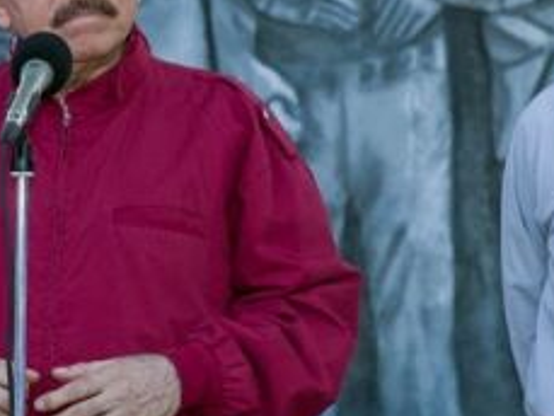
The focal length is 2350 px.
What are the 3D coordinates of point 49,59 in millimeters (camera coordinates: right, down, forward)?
(-316, -207, 3260)

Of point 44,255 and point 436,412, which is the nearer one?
point 44,255

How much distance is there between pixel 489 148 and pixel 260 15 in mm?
818

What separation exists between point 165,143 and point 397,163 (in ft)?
12.0

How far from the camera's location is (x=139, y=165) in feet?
11.8

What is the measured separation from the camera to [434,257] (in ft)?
23.8

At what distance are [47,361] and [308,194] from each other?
49 centimetres

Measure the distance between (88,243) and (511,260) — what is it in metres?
1.22

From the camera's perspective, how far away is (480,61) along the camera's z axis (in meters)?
7.30

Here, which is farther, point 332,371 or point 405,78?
point 405,78

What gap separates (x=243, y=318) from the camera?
11.8ft

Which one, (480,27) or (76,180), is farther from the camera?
(480,27)

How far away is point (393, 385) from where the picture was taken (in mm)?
7272

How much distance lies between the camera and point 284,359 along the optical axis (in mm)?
3531

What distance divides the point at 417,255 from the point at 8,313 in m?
3.93

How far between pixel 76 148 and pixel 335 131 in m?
3.64

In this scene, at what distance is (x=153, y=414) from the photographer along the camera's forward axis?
344cm

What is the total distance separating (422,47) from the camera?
23.8ft

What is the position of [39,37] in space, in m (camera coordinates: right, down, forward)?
(-0.33, -0.24, 3.29)

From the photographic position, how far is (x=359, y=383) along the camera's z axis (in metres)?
7.29

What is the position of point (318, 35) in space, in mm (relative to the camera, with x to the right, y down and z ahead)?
(126, -531, 7223)
